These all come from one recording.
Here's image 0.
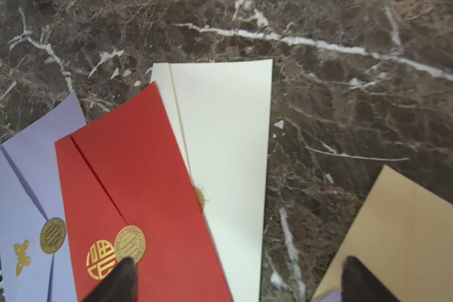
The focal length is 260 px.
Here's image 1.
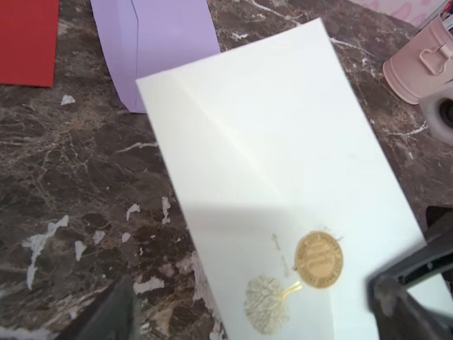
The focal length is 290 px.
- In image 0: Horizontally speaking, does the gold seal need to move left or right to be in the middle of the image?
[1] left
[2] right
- 2
